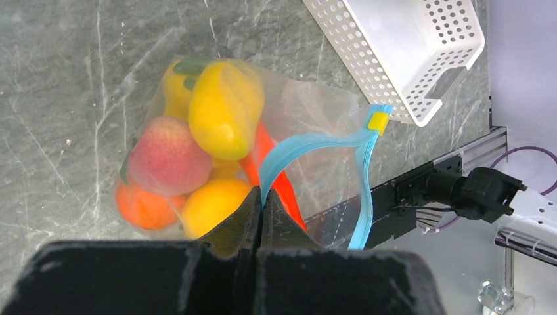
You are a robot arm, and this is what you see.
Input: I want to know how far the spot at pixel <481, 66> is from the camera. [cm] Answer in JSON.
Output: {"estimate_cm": 62}
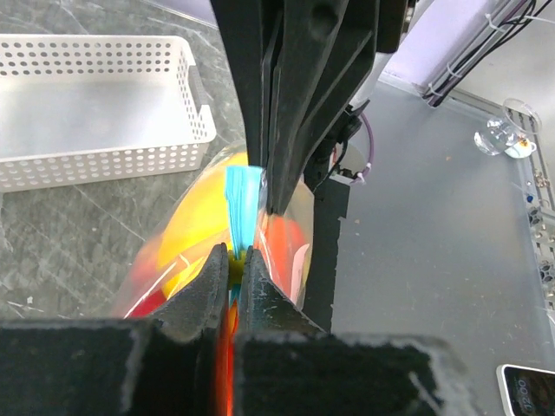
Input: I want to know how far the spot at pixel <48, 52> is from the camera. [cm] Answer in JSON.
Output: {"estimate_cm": 52}
